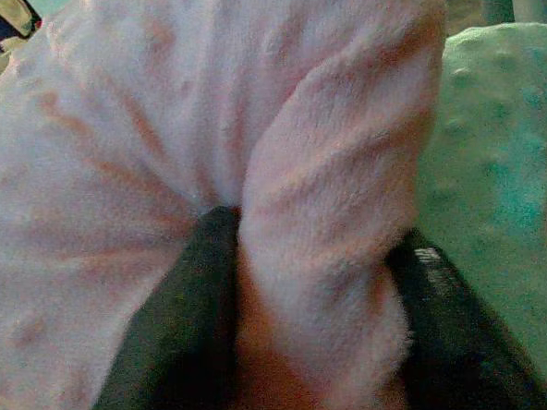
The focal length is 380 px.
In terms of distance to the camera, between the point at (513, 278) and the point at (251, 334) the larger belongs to the point at (513, 278).
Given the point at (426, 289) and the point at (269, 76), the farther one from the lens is the point at (269, 76).
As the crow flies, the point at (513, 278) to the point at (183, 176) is 0.10 m.
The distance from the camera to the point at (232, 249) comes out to 0.08 m.
